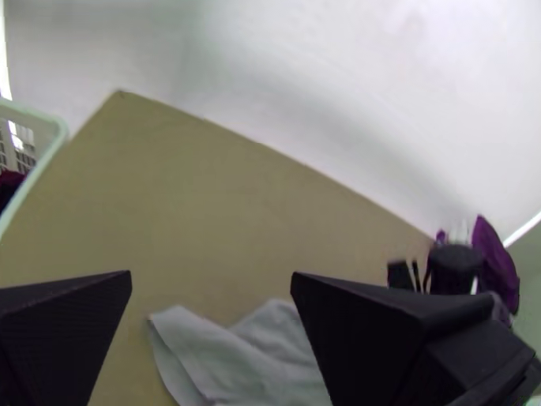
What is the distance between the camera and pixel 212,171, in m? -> Pixel 212,171 sits 0.465 meters from the camera.
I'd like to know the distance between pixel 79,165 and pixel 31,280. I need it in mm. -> The Euclidean distance from pixel 79,165 to pixel 31,280 measures 198 millimeters.
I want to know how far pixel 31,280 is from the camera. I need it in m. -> Pixel 31,280 is at a depth of 0.228 meters.
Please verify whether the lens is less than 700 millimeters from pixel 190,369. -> Yes
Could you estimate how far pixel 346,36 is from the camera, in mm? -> Pixel 346,36 is at a depth of 443 millimeters.
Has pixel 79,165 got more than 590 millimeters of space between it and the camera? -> No
